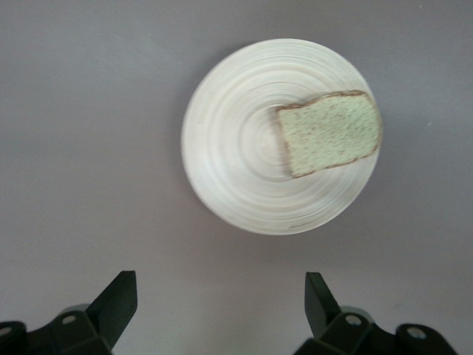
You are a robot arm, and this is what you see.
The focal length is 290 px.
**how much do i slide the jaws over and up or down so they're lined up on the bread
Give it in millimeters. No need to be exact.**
152 millimetres right and 113 millimetres up.

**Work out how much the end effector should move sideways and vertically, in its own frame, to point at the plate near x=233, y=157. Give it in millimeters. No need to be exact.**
2 millimetres right and 74 millimetres up.

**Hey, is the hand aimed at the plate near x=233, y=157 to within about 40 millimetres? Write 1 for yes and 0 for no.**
0

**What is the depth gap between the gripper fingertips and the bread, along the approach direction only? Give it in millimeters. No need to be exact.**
Approximately 278 millimetres.

